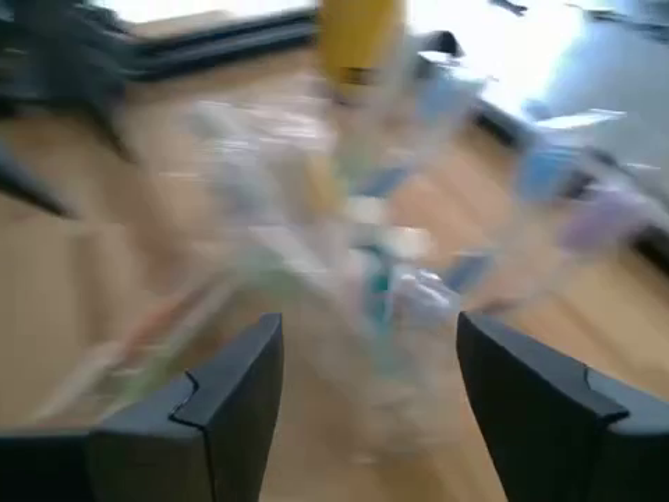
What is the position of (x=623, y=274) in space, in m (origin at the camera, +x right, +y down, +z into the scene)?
(0.225, 0.018, 0.349)

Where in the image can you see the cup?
(368,279)

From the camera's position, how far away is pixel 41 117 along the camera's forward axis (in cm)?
46.5

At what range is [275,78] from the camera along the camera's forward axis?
1.729 feet

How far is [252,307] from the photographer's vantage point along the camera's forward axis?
0.323 m

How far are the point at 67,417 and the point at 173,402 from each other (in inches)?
10.20

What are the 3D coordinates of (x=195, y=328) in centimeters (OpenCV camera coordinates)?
(-9.5, 5.3, 31.0)

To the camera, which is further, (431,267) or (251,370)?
(431,267)

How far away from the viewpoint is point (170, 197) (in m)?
0.394

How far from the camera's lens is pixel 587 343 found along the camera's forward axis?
1.014ft

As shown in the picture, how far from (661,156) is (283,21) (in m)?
0.472

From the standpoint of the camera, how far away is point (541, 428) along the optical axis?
71 mm

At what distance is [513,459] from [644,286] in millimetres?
332

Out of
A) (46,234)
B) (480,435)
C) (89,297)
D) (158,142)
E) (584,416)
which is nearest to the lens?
(584,416)

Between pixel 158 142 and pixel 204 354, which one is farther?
pixel 158 142

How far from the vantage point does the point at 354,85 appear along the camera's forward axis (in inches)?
19.03

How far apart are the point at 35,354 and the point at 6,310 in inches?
1.93

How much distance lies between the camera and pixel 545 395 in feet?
0.227
